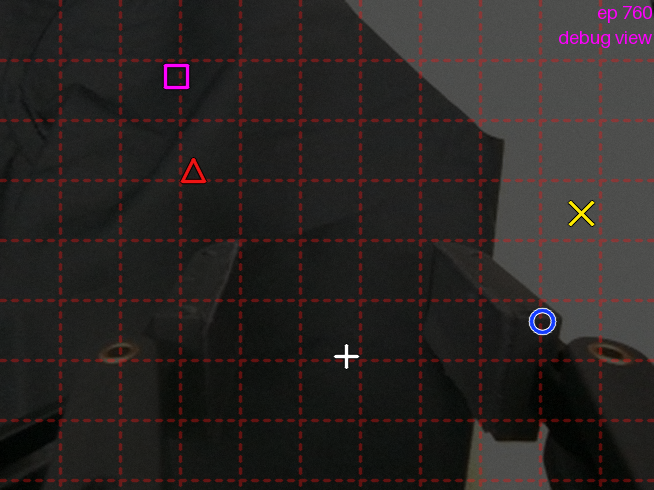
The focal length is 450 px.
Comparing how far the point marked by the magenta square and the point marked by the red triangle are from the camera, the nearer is the point marked by the red triangle.
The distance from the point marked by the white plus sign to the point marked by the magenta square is 123 mm.
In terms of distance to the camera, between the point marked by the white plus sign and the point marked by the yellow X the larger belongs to the point marked by the yellow X.
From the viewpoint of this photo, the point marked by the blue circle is 69 mm away.
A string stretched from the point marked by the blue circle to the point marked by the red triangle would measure 113 mm.
